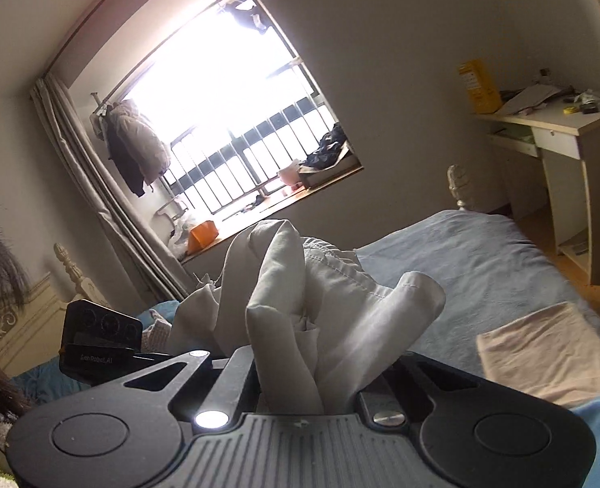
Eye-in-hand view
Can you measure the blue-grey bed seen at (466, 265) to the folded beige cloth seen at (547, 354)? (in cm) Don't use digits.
Thirty-seven centimetres
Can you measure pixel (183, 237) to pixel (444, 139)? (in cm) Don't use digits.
One hundred ninety-eight centimetres
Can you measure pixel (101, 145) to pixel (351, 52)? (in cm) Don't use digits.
One hundred ninety-two centimetres
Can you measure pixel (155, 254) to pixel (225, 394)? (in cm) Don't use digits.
Two hundred ten centimetres
